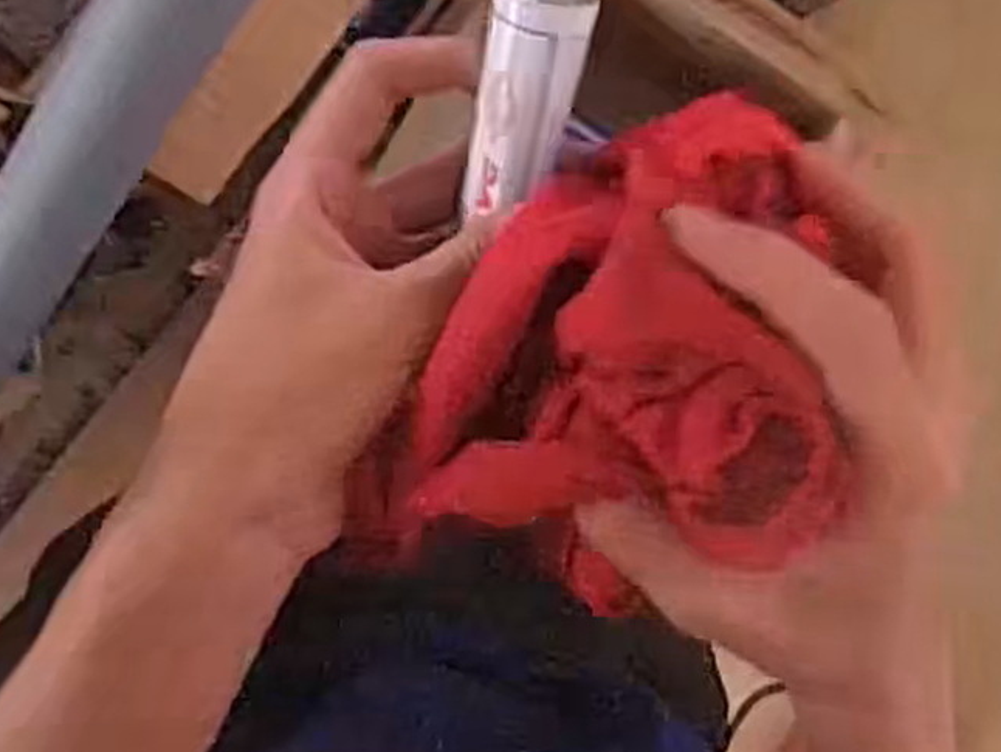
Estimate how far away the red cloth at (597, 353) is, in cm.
27.4
